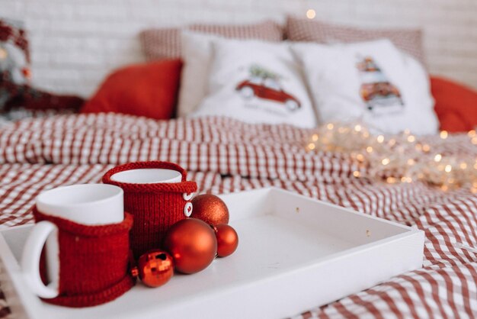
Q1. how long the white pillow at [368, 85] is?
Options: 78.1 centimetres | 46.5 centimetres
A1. 46.5 centimetres

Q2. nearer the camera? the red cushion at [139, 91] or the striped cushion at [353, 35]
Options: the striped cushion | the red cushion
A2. the red cushion

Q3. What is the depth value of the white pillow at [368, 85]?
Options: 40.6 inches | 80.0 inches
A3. 80.0 inches

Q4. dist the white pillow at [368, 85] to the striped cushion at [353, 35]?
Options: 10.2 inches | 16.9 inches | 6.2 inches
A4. 16.9 inches

